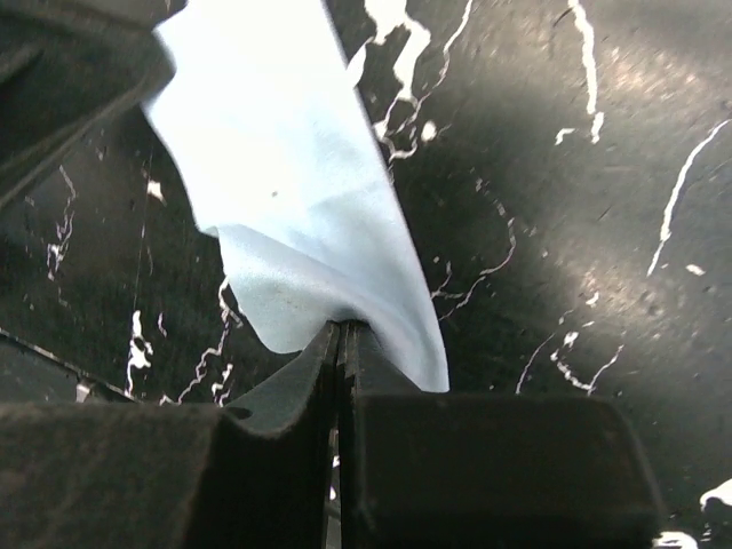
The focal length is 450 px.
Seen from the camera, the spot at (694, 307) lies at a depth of 0.120m.
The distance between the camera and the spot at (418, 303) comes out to 0.141m.
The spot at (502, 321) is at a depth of 0.137m.
